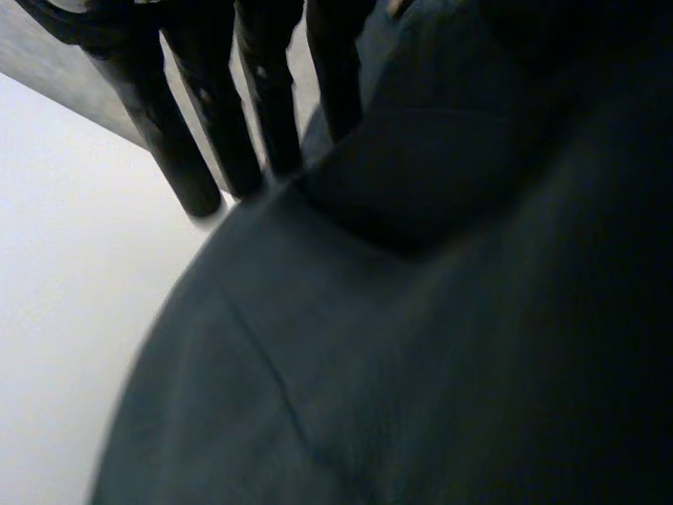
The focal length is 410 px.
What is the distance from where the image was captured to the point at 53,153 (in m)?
0.416

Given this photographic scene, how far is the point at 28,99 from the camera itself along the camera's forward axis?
0.439 meters

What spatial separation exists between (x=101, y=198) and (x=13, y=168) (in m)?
0.075

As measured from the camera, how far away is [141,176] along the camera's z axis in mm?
464

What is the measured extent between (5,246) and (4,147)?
11.1 cm

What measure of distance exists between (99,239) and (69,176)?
0.080 meters

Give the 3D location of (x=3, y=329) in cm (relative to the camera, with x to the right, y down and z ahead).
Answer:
(-25.3, 5.6, 30.9)

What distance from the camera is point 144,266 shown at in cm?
40.4

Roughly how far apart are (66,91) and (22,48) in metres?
0.053

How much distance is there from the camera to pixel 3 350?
302 mm

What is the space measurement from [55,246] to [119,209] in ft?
0.251

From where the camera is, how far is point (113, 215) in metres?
0.417

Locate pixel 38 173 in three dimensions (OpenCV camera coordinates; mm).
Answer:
(-289, -80, 395)

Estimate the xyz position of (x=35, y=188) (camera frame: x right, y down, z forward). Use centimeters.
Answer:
(-28.4, -6.3, 38.4)

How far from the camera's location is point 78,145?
439 millimetres

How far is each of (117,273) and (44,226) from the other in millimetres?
74

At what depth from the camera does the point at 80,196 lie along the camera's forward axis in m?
0.408

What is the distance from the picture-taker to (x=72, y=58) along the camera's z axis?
1.497ft
